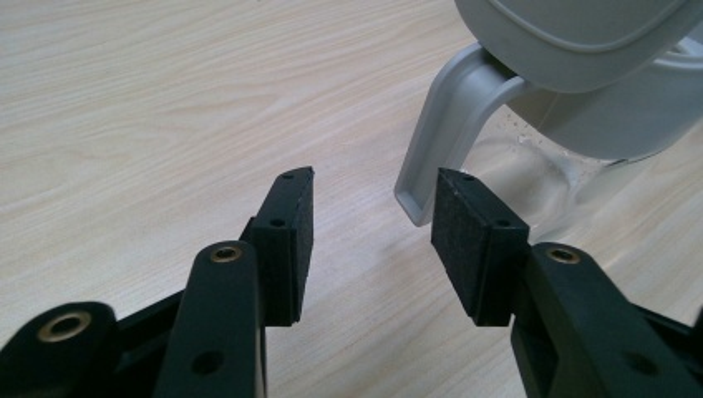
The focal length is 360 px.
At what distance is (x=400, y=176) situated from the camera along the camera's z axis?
0.15 metres

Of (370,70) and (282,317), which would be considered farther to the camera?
(370,70)

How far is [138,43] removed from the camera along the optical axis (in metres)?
0.26

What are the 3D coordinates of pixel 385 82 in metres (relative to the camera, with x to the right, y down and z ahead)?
(0.023, -0.082, 0.250)

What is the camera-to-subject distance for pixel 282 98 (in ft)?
0.76

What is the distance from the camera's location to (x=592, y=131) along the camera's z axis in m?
0.12

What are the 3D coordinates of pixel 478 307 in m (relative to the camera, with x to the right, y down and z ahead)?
(0.030, 0.025, 0.084)

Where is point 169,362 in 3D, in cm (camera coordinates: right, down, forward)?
(-2.5, 2.3, 5.0)

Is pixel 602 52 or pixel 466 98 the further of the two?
pixel 466 98

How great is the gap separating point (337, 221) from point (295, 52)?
0.491 ft

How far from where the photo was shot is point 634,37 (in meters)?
0.08

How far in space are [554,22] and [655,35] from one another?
0.02 meters

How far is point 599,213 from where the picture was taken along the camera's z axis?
0.19 metres

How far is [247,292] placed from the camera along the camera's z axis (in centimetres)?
6.3

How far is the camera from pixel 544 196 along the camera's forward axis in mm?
198

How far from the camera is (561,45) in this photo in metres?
0.09

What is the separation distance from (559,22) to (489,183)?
0.12 meters

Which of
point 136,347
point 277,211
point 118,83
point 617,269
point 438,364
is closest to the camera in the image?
point 136,347

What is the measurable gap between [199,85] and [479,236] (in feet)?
0.71

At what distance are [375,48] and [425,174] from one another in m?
0.17

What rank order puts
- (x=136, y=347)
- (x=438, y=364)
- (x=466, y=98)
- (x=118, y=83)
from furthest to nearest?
(x=118, y=83) → (x=438, y=364) → (x=466, y=98) → (x=136, y=347)

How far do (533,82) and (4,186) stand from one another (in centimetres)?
24.0

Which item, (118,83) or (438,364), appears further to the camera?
(118,83)
